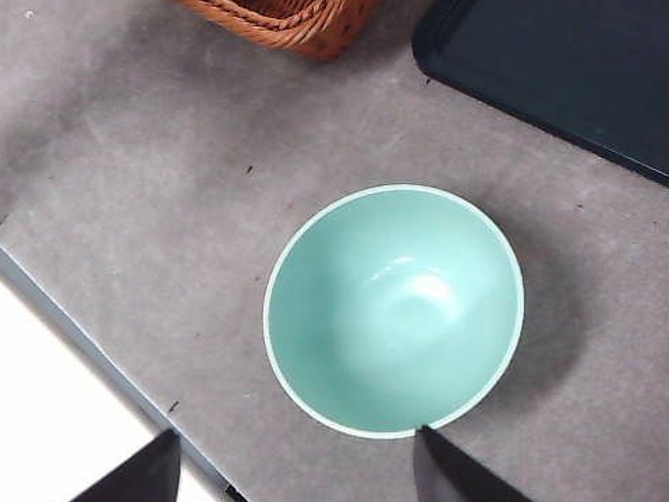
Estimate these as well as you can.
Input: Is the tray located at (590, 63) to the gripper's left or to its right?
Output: Right
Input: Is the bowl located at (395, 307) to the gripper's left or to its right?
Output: Right
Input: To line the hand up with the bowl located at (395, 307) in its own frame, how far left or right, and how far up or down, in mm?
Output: 54 millimetres right / 54 millimetres down
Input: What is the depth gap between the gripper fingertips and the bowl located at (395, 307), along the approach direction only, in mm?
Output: Approx. 207 millimetres
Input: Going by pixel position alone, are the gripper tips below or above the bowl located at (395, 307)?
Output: Below
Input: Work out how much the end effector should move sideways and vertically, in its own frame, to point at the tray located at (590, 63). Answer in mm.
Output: 157 millimetres right / 67 millimetres up
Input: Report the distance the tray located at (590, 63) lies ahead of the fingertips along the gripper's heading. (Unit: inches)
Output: Approx. 10.0 inches
